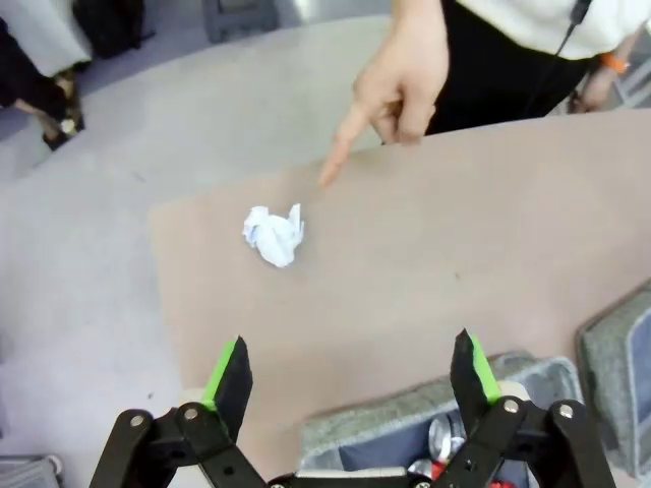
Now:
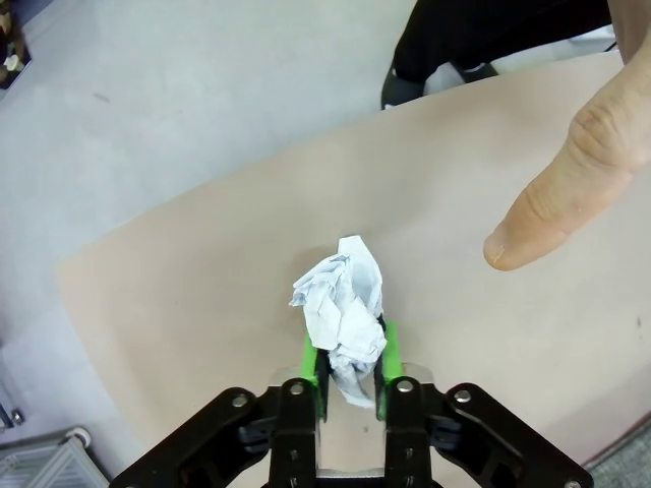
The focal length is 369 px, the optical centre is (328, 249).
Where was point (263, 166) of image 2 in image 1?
[258, 179]
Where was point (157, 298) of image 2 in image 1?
[202, 226]
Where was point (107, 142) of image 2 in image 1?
[138, 215]
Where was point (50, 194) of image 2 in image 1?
[80, 245]
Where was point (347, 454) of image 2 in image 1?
[274, 318]
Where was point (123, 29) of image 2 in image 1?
[166, 127]
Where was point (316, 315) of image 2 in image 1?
[267, 217]
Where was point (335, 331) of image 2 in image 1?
[272, 221]
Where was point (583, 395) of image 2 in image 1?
[419, 314]
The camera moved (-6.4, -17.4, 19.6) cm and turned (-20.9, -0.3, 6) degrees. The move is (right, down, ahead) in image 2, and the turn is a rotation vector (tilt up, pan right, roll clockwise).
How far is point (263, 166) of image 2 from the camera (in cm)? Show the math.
Same point in image 1: (258, 179)
Lens distortion: small
With the camera's turn undone = (258, 179) rotated by (20.9, 0.3, -6) degrees = (234, 32)
Shift in y = 32 - 166 = -134 px
Pixels from centre = 32 - 249 = -217 px
Depth = (focal length · move down - pixels from centre · move ahead) / shift = (369 · (-17.4) - (-217) · 19.6) / (-134) = (-6420.6 - (-4253.2)) / (-134) = -2167.4 / (-134) = 16.2 cm
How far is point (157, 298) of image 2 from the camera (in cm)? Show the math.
Same point in image 1: (202, 226)
Lens distortion: too large to triangulate
Depth by eye ≈ 16.6 cm
